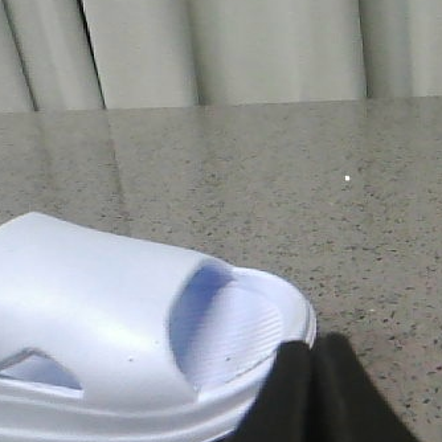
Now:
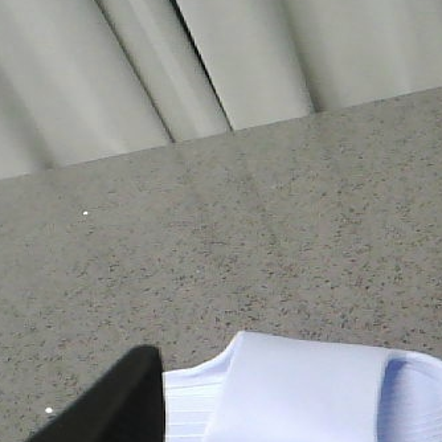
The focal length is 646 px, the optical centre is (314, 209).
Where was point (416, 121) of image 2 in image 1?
[300, 120]
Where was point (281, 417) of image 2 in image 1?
[52, 282]
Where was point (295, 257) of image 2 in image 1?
[137, 205]
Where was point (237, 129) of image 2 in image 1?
[111, 107]
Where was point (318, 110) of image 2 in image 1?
[202, 104]
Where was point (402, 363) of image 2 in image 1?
[227, 279]
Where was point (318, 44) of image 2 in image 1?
[214, 35]
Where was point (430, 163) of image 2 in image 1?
[306, 149]
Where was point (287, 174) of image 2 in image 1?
[153, 144]
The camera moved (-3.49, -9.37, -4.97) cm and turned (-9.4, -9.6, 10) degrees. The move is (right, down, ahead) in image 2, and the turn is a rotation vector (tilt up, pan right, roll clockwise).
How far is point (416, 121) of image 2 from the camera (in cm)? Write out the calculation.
Match in image 1: (300, 120)
Lens distortion: small
With the camera's turn undone = (300, 120) rotated by (9.4, 9.6, -10) degrees = (384, 2)
Shift in y = 2 − 121 = -119 px
Pixels from centre = 2 − 209 = -207 px
Depth = (focal length × move down − pixels from centre × move ahead) ÷ shift = (646 × (-9.37) − (-207) × (-4.97)) ÷ (-119) = (-6053.02 − 1028.79) ÷ (-119) = -7081.81 ÷ (-119) = 59.5 cm
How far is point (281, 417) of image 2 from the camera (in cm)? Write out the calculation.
Match in image 1: (52, 282)
Lens distortion: small
With the camera's turn undone = (52, 282) rotated by (9.4, 9.6, -10) degrees = (179, 208)
Shift in y = 208 − 417 = -209 px
Pixels from centre = 208 − 209 = -1 px
Depth = (focal length × move down − pixels from centre × move ahead) ÷ shift = (646 × (-9.37) − (-1) × (-4.97)) ÷ (-209) = (-6053.02 − 4.97) ÷ (-209) = -6057.99 ÷ (-209) = 29.0 cm
